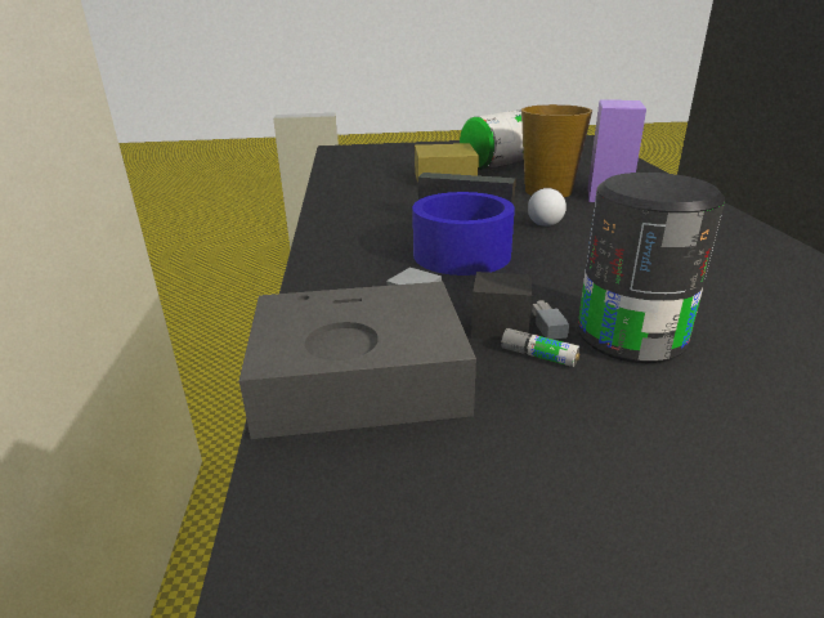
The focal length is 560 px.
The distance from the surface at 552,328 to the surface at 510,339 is 36 mm.
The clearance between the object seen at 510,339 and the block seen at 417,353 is 34 mm.
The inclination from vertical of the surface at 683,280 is 0 degrees.
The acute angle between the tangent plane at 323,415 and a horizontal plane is 90 degrees.
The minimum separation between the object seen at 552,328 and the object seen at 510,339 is 15 mm.
